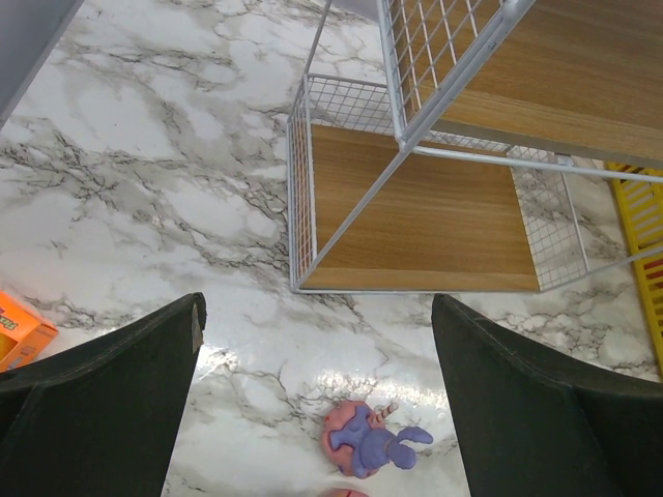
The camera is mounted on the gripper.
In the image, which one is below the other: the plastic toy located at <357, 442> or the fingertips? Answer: the plastic toy located at <357, 442>
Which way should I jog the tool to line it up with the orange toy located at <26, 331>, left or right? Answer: left
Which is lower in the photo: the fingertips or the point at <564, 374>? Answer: the point at <564, 374>
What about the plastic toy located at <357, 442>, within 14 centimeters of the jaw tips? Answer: nope
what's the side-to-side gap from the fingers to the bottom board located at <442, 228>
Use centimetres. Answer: 13.0 centimeters to the right
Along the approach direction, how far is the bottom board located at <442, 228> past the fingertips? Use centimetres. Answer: around 23.6 centimeters
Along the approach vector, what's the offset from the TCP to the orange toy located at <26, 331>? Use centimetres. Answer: around 5.8 centimeters
